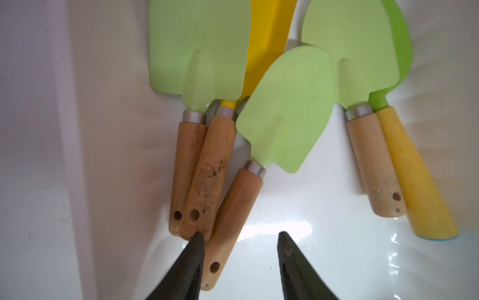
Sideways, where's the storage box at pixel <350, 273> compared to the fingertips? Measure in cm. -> 10.6 right
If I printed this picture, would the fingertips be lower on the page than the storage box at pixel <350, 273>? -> no
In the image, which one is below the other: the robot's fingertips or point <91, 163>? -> the robot's fingertips
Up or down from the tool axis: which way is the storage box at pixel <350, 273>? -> down
